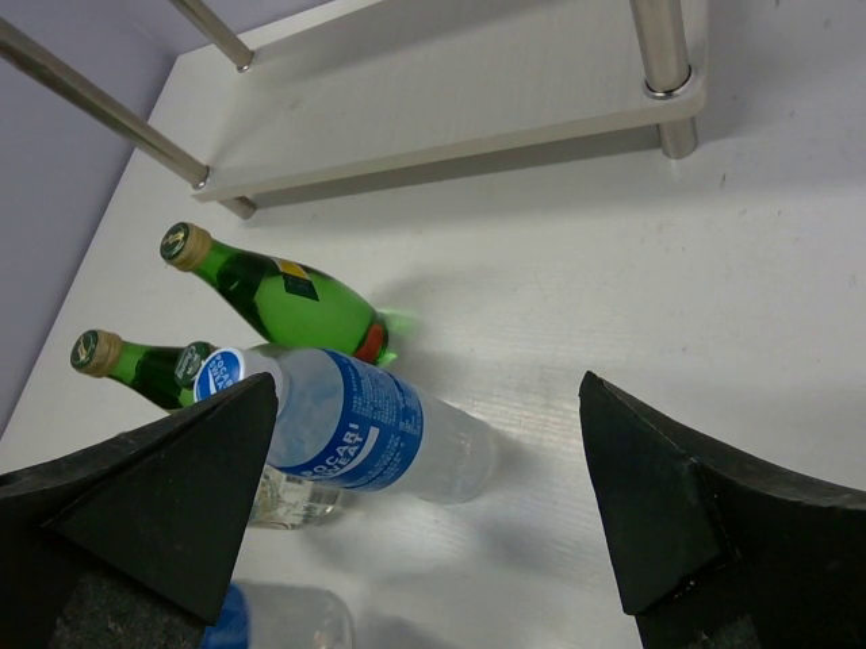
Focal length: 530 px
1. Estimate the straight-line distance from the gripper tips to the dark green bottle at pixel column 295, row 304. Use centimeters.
22.8 centimeters
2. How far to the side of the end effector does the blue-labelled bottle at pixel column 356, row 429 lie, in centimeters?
left by 3.4 centimeters
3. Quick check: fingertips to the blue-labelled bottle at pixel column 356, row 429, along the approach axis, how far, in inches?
1.4 inches
